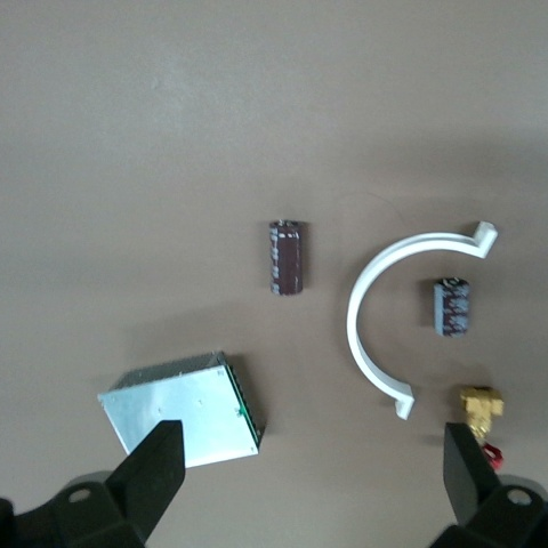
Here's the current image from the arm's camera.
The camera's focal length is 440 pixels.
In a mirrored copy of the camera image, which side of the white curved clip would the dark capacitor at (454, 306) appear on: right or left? left
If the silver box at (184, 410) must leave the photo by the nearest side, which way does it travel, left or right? left
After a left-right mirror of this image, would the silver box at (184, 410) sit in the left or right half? right
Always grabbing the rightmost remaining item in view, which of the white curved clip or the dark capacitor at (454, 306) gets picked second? the white curved clip
